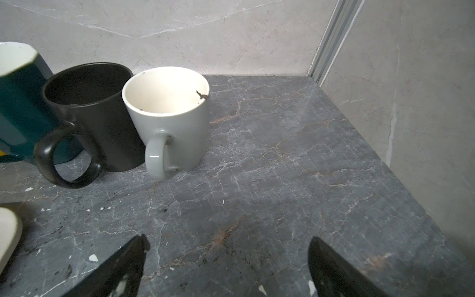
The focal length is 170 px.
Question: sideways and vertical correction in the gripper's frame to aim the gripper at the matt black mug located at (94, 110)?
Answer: left 4.7 inches, up 1.9 inches

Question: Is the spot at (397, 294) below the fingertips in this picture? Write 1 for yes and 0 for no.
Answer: 1

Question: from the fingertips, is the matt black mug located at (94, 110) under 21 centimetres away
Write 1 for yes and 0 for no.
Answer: 1

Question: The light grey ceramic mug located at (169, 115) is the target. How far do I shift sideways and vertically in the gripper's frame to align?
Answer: left 1.8 inches, up 1.9 inches

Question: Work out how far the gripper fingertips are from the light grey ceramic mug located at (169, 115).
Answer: 3.9 inches

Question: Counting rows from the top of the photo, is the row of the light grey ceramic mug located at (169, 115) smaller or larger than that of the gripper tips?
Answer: smaller

